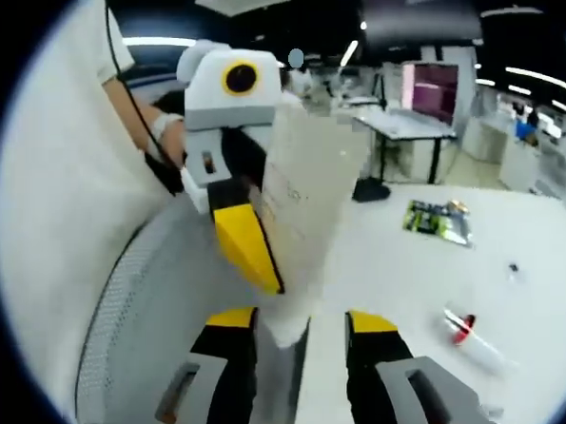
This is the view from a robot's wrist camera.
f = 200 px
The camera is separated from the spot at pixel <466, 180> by 1724mm.
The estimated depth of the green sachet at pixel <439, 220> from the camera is 326mm.
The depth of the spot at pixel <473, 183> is 1651mm.
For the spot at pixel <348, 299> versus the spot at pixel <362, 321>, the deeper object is the spot at pixel <348, 299>.
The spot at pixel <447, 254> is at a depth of 259mm.
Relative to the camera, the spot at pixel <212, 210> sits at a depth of 99mm.
